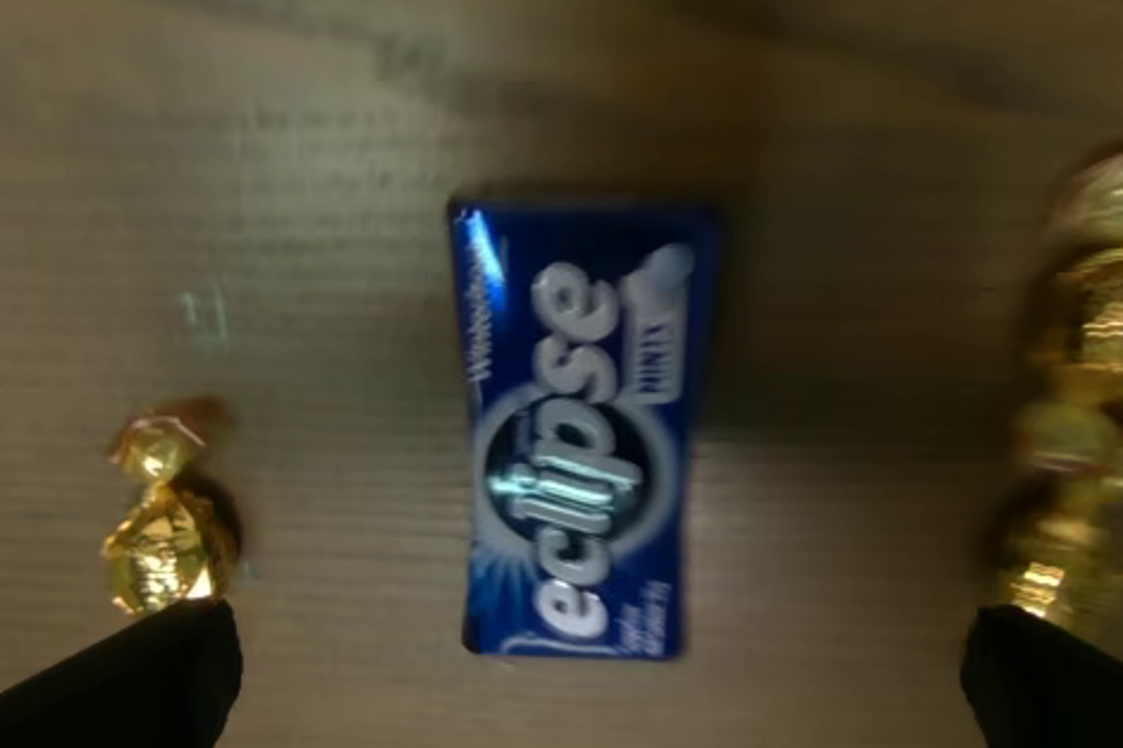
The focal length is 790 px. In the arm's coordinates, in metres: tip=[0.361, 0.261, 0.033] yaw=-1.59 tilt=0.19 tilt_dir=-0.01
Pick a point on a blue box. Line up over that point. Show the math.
Blue box: pixel (584, 273)
Where the gripper would land: (613, 534)
Offset right in the picture ≈ -0.005 m
Offset up in the picture ≈ 0.039 m
Picture right, in the arm's axes = (cos(yaw), sin(yaw)) = (cos(-1.59), sin(-1.59)) = (-0.019, -1.000)
Picture up, in the arm's axes = (-sin(yaw), cos(yaw)) = (1.000, -0.019)
Move = offset right * picture right + offset up * picture up = -0.005 * (-0.019, -1.000) + 0.039 * (1.000, -0.019) = (0.039, 0.004) m
Goal = tip + move = (0.361, 0.261) + (0.039, 0.004) = (0.400, 0.265) m
Distance to move = sqrt(0.039^2 + 0.004^2) = 0.039 m
Lined up before moving (within 0.02 m)? 0.039 >= 0.02, so no
